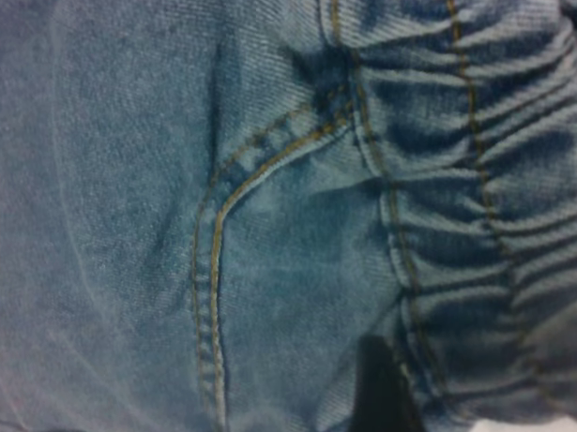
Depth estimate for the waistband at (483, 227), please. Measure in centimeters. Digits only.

10.8

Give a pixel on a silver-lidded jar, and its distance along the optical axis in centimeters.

Not in view

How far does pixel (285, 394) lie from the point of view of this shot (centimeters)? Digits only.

14.7

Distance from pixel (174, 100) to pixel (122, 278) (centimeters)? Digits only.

5.5

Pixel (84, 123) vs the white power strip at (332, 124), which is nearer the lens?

Not in this picture

